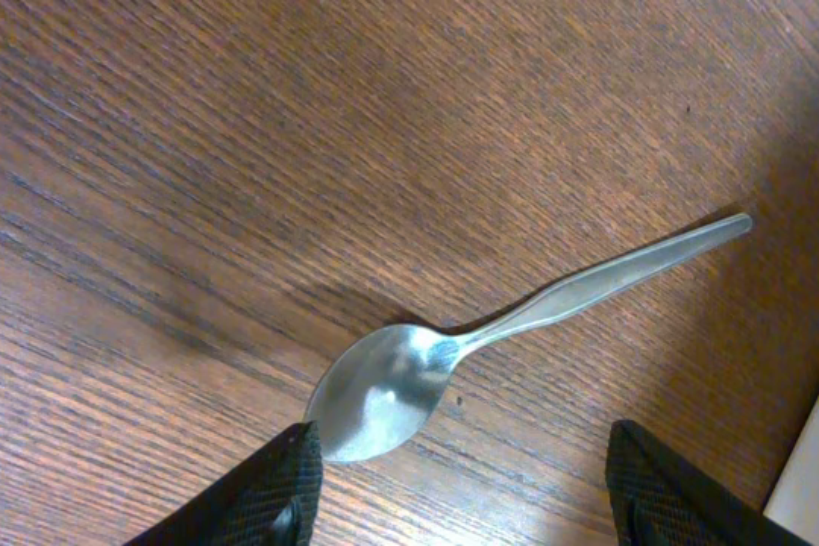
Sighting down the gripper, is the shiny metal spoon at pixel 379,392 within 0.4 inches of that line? No.
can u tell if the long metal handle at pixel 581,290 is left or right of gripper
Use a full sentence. With the gripper as reference, the long metal handle at pixel 581,290 sits to the right.
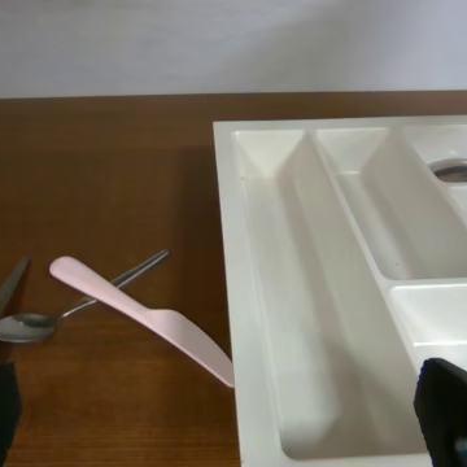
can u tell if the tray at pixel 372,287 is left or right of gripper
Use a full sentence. With the gripper as reference, the tray at pixel 372,287 sits to the right.
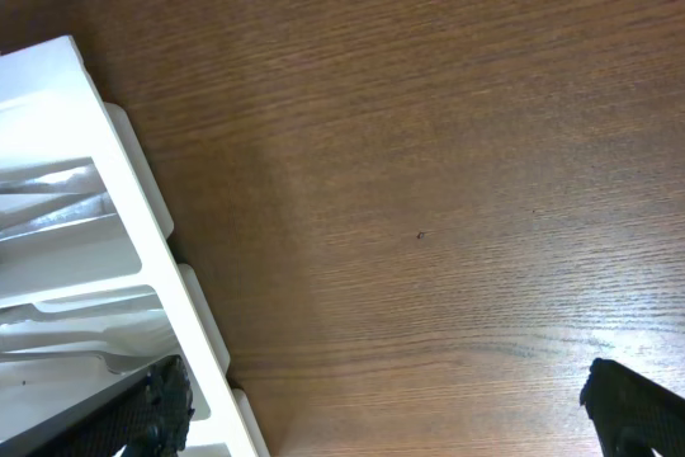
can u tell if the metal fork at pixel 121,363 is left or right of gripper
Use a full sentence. With the gripper as reference, the metal fork at pixel 121,363 sits to the left.
